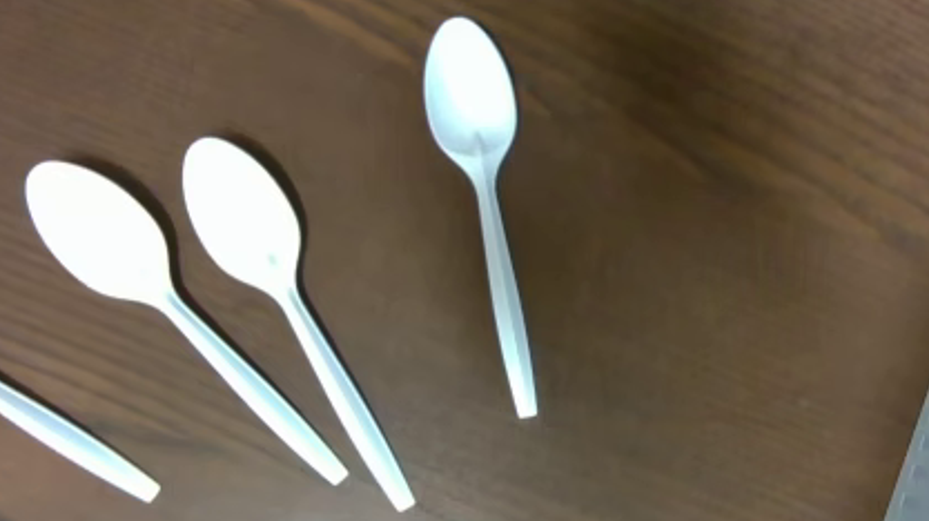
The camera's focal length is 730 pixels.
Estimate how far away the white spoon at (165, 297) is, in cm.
28.8
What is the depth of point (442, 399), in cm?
30.5
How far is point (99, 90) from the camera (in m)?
0.296
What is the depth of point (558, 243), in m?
0.314
